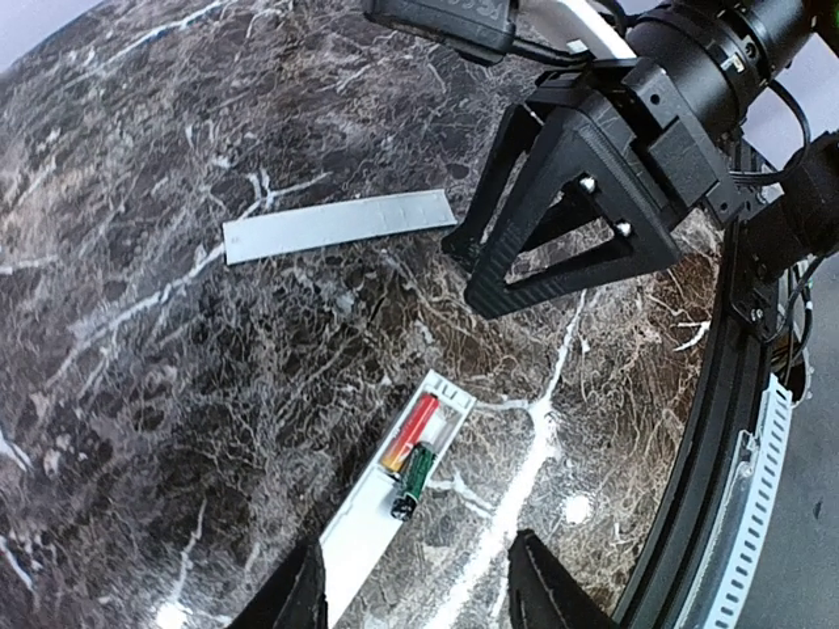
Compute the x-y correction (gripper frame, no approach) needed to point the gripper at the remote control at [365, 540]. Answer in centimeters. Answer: left by 2.3 centimeters; down by 8.8 centimeters
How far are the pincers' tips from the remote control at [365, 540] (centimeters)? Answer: 11.5 centimeters
